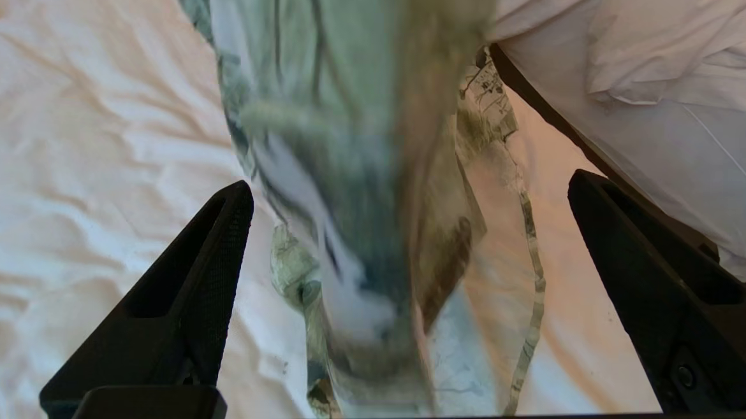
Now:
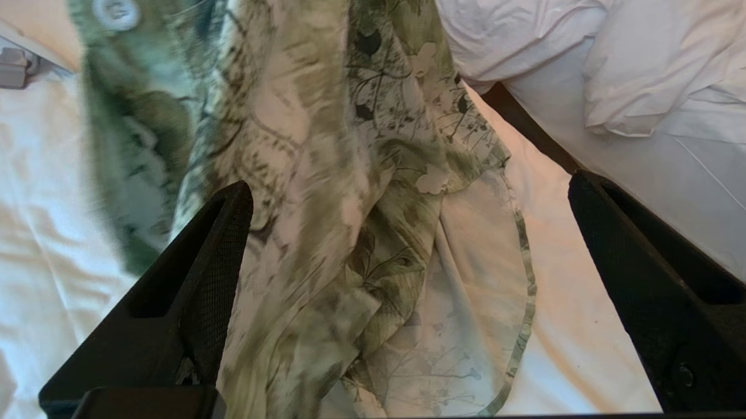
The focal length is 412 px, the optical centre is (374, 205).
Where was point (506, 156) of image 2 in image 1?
[516, 127]
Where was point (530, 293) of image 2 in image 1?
[538, 289]
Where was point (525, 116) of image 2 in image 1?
[522, 81]
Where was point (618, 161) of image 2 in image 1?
[621, 131]
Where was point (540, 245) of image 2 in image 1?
[547, 229]
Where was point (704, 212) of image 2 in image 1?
[709, 186]
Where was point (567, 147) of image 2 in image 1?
[567, 115]
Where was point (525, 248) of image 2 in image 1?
[531, 235]
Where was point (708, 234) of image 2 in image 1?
[712, 209]
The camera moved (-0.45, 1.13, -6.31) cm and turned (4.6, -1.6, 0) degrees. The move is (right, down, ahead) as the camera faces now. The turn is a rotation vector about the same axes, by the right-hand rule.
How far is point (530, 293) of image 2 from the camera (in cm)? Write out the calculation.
In image 1: (538, 289)
Lens distortion: small
Without the rotation = (538, 289) rotated by (-4.6, 1.6, 0) degrees = (555, 325)
Shift in y = 325 - 293 = 32 px
Pixels from centre = 325 - 205 = 120 px
Depth = (focal length * move down - pixels from centre * move ahead) / shift = (412 * 1.13 - 120 * (-6.31)) / 32 = (465.56 - (-757.2)) / 32 = 1222.76 / 32 = 38.2 cm
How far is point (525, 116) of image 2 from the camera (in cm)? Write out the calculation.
In image 1: (522, 81)
Lens distortion: small
Without the rotation = (522, 81) rotated by (-4.6, 1.6, 0) degrees = (532, 115)
Shift in x = 532 - 525 = 7 px, too small to triangulate
Depth by eye: about 110.2 cm
